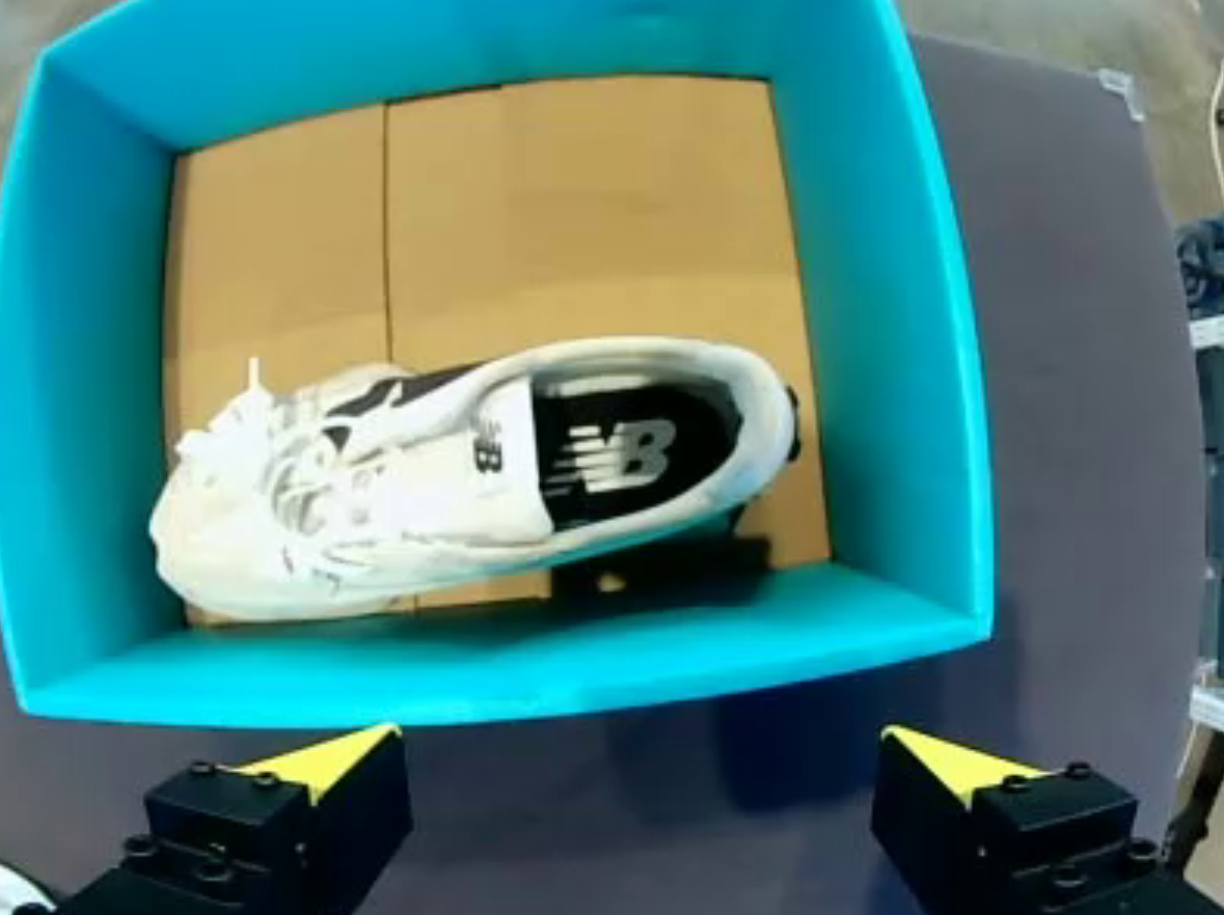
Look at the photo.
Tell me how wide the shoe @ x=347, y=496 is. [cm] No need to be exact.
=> 7 cm
